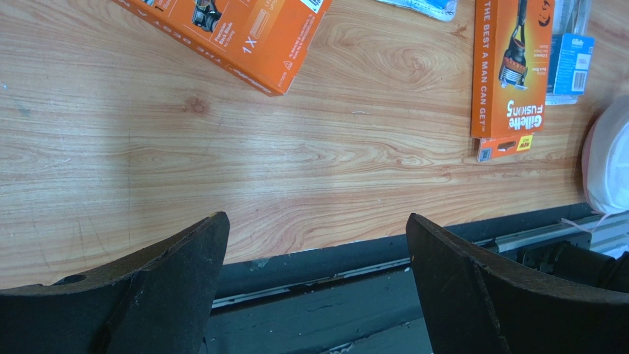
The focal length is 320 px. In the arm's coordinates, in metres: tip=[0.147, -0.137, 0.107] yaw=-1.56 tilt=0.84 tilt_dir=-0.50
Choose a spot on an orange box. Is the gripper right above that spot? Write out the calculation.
Orange box: at (512, 58)
Going straight down, the gripper lands at: (252, 184)
Error right in the image ≈ 0.266 m
Error up in the image ≈ 0.115 m
Image right, in the arm's axes = (cos(yaw), sin(yaw)) = (cos(-1.56), sin(-1.56)) = (0.011, -1.000)
Image up, in the arm's axes = (-sin(yaw), cos(yaw)) = (1.000, 0.011)
Move = error right × image right + error up × image up = 0.266 × (0.011, -1.000) + 0.115 × (1.000, 0.011) = (0.118, -0.265) m
Goal = tip + move = (0.147, -0.137) + (0.118, -0.265) = (0.265, -0.402) m
Length of the move = √(0.118² + (-0.265)²) = 0.290 m
Lined up (within 0.02 m)? 0.290 ≥ 0.02, so no
